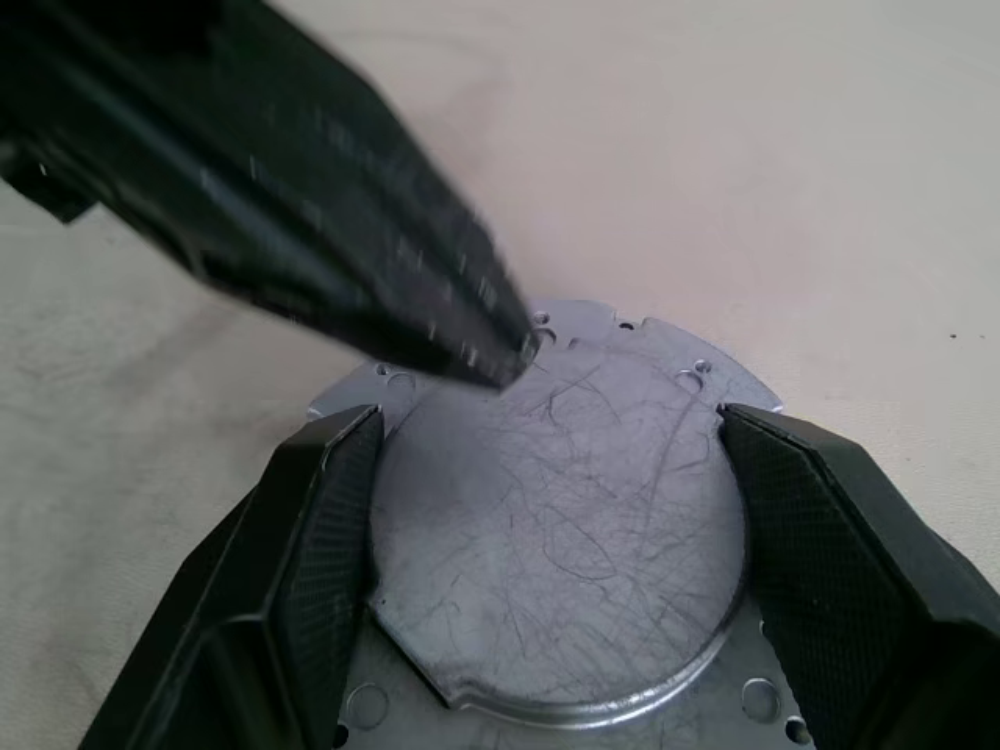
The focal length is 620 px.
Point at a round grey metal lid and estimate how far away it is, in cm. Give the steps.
Pixel: (557, 516)
Edges: (380, 572), (729, 468)
Apparent size = sqrt((729 - 380)**2 + (572 - 468)**2) = 364 px
Physical size ~ 5.4 cm
Depth = focal length * physical size / apparent size = 620 * 5.4 / 364 = 9.2 cm
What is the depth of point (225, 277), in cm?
7.2
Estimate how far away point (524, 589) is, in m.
0.08
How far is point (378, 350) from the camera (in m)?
0.07
